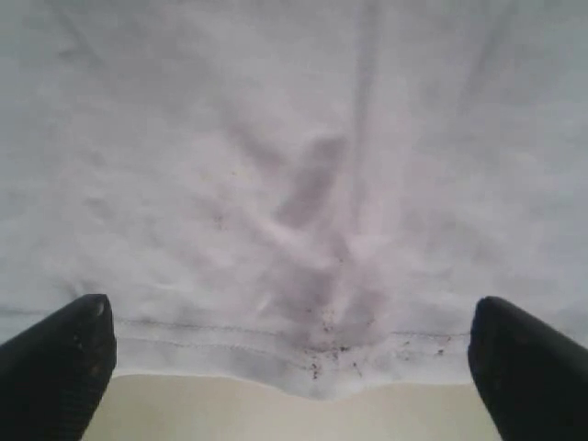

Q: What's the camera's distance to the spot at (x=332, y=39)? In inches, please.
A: In this image, the depth of the spot at (x=332, y=39) is roughly 5.7 inches.
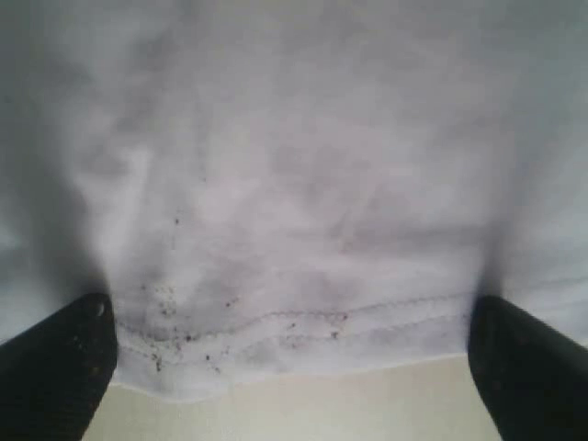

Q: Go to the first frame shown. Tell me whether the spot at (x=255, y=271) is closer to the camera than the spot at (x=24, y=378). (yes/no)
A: no
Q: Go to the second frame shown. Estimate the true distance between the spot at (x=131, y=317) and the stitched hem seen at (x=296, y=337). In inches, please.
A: The direct distance between the spot at (x=131, y=317) and the stitched hem seen at (x=296, y=337) works out to 1.6 inches.
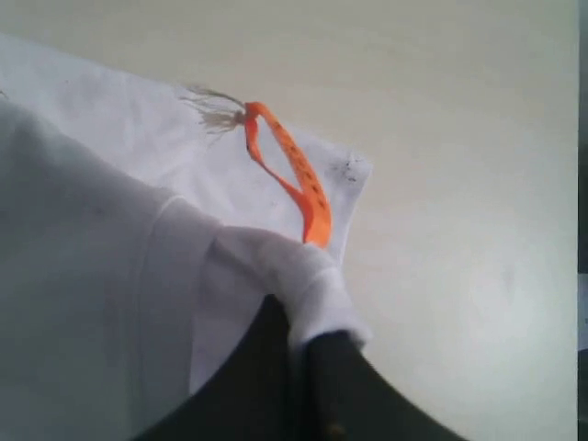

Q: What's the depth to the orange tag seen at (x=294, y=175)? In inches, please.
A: Relative to the camera, the orange tag seen at (x=294, y=175) sits at a depth of 13.3 inches.
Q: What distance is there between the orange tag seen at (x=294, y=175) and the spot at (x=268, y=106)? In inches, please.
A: The distance from the orange tag seen at (x=294, y=175) to the spot at (x=268, y=106) is 2.1 inches.
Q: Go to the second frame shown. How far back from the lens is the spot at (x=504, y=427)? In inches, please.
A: Relative to the camera, the spot at (x=504, y=427) sits at a depth of 4.1 inches.
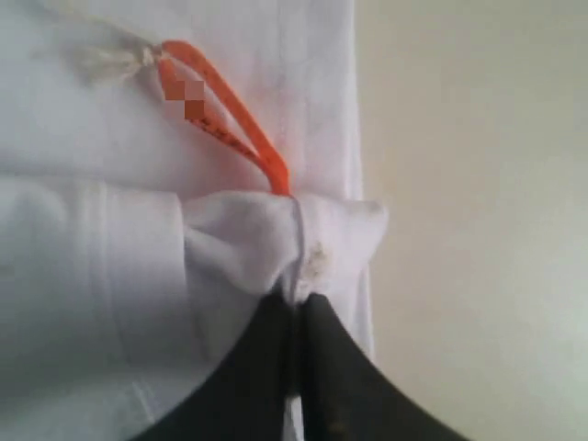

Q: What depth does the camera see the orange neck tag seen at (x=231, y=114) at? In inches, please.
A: The camera sees the orange neck tag seen at (x=231, y=114) at a depth of 5.1 inches.
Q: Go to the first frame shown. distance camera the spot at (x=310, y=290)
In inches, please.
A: Along the camera's viewing axis, the spot at (x=310, y=290) is 6.7 inches out.
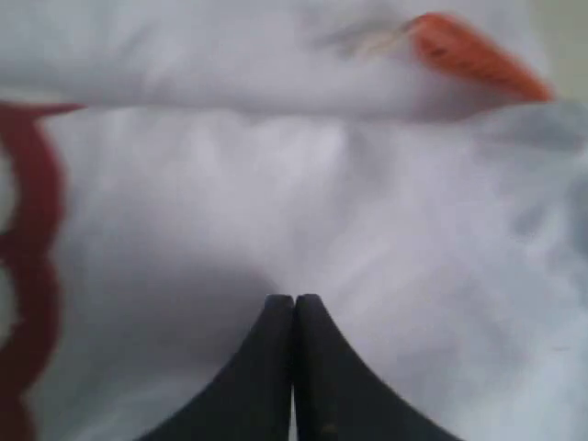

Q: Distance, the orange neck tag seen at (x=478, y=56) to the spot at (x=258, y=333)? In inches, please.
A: A straight line from the orange neck tag seen at (x=478, y=56) to the spot at (x=258, y=333) would be 5.3 inches long.
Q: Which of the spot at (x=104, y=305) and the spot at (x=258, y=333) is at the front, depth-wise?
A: The spot at (x=104, y=305) and the spot at (x=258, y=333) differ in depth, and the closer of them is the spot at (x=258, y=333).
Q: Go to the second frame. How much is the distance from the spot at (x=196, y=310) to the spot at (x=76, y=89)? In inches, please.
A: distance from the spot at (x=196, y=310) to the spot at (x=76, y=89) is roughly 2.2 inches
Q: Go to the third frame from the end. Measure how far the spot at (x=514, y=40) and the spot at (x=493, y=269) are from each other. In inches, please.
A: The estimated distance from the spot at (x=493, y=269) to the spot at (x=514, y=40) is 8.7 inches.
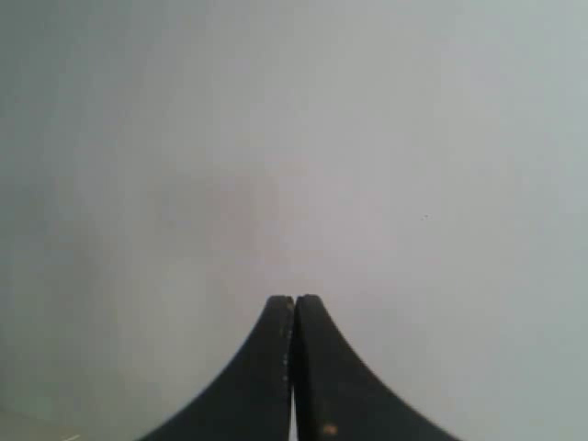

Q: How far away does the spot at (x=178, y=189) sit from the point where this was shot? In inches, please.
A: The camera sees the spot at (x=178, y=189) at a depth of 36.3 inches.
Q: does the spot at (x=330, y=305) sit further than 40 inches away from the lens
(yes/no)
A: no
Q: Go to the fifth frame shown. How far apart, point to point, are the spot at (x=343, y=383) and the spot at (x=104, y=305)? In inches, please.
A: The real-world distance between the spot at (x=343, y=383) and the spot at (x=104, y=305) is approximately 3.4 inches.
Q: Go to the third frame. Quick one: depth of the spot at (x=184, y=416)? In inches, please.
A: The camera is separated from the spot at (x=184, y=416) by 2.6 inches.
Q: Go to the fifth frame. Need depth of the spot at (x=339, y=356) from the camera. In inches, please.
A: The camera sees the spot at (x=339, y=356) at a depth of 3.4 inches.
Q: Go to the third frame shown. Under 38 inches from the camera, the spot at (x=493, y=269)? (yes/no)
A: yes
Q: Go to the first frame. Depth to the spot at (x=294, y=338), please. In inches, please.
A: In camera coordinates, the spot at (x=294, y=338) has a depth of 6.9 inches.
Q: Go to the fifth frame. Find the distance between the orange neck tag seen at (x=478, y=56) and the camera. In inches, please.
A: The estimated depth of the orange neck tag seen at (x=478, y=56) from the camera is 6.7 inches.
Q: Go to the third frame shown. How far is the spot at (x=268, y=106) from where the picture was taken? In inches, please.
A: In camera coordinates, the spot at (x=268, y=106) has a depth of 13.3 inches.
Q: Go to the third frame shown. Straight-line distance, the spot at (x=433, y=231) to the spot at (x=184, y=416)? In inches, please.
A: distance from the spot at (x=433, y=231) to the spot at (x=184, y=416) is roughly 13.7 inches
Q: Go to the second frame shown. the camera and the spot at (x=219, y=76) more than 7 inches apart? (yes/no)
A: no
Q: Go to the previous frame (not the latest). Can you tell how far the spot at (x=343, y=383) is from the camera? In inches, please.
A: The camera is separated from the spot at (x=343, y=383) by 3.0 inches.
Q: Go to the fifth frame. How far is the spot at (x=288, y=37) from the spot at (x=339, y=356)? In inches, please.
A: The spot at (x=339, y=356) lies at a distance from the spot at (x=288, y=37) of about 4.9 inches.
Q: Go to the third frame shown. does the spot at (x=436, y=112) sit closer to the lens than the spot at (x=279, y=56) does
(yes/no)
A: no
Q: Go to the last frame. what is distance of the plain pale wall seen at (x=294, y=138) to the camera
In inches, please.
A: The plain pale wall seen at (x=294, y=138) is at a depth of 31.5 inches.
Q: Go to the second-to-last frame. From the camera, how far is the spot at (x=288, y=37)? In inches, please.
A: Relative to the camera, the spot at (x=288, y=37) sits at a depth of 6.7 inches.
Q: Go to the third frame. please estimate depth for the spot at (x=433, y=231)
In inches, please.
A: The distance from the camera to the spot at (x=433, y=231) is 15.2 inches.
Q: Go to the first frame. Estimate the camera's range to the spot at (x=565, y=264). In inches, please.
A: Looking through the camera, the spot at (x=565, y=264) is about 6.2 inches away.
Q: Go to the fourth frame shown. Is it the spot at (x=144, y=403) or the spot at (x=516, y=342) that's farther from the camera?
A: Ranking the spot at (x=144, y=403) and the spot at (x=516, y=342) by depth, the farther comes out as the spot at (x=516, y=342).
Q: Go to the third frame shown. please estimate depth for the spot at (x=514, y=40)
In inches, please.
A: The range from the camera to the spot at (x=514, y=40) is 17.4 inches.
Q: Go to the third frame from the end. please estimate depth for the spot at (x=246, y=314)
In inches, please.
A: In camera coordinates, the spot at (x=246, y=314) has a depth of 4.9 inches.
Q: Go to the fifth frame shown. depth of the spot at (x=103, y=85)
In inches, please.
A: The z-distance from the camera to the spot at (x=103, y=85) is 6.5 inches.
